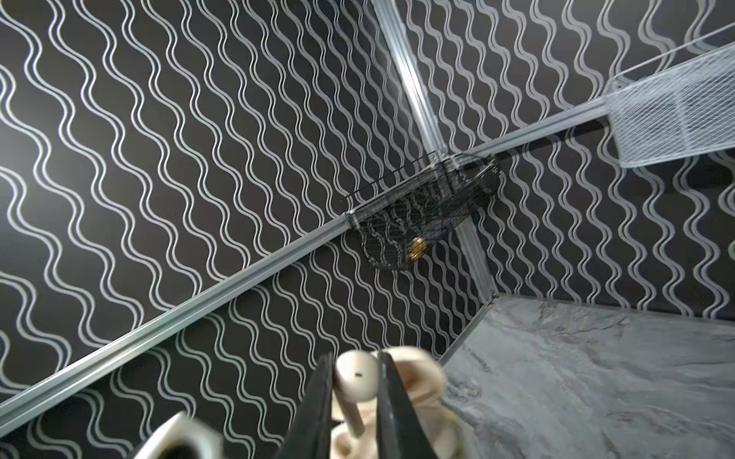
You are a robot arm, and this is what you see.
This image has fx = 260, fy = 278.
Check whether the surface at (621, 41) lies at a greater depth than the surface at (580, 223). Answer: No.
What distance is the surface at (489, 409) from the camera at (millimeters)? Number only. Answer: 464
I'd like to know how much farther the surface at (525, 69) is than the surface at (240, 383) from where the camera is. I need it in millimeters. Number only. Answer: 97
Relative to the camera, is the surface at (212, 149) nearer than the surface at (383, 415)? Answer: No.
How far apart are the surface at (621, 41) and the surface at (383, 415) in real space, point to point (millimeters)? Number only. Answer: 651
